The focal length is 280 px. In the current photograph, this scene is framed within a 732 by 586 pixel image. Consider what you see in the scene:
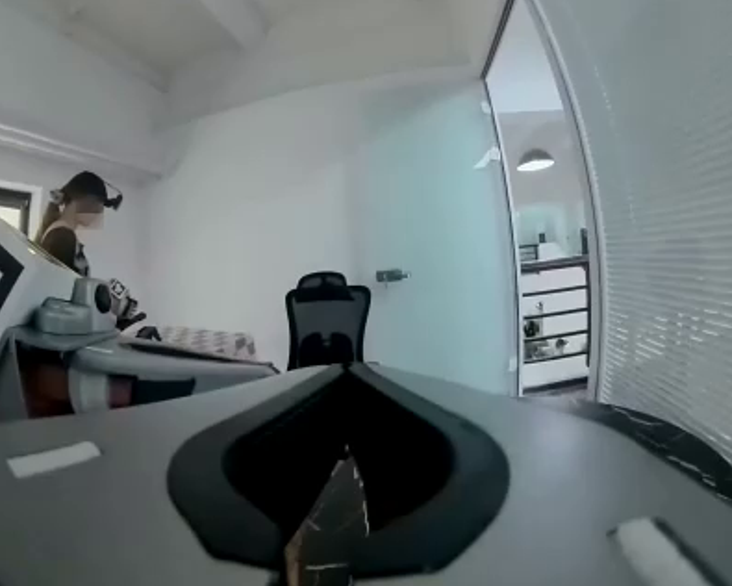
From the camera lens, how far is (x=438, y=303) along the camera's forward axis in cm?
184.2

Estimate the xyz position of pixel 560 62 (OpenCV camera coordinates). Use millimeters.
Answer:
(758, -809, 691)

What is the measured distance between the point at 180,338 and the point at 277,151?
147.9 centimetres

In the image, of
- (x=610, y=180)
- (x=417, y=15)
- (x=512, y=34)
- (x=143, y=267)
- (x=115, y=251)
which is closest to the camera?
(x=610, y=180)

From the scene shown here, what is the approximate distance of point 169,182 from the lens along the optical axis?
2.09m

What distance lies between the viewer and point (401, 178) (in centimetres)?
175.5

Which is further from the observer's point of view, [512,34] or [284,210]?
[284,210]

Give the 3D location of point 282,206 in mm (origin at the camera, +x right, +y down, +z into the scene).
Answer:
(-620, -623, 1925)

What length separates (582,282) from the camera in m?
1.93

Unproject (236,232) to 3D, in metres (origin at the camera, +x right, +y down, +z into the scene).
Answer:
(-1.025, -0.445, 2.022)

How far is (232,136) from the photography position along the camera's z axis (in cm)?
192.8

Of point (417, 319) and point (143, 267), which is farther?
point (143, 267)

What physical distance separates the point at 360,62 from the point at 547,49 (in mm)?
1527

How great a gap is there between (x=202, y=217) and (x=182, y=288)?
652 mm

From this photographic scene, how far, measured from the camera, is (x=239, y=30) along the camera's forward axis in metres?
1.62

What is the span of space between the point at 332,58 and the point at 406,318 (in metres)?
2.12

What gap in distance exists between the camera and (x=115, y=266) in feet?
6.53

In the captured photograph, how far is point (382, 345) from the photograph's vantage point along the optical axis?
1.94 m

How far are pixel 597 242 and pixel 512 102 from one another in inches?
63.03

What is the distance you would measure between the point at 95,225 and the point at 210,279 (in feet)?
3.81

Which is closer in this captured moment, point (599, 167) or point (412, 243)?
point (599, 167)

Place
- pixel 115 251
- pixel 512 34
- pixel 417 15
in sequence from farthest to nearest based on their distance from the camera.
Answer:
1. pixel 115 251
2. pixel 417 15
3. pixel 512 34

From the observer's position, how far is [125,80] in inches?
64.62
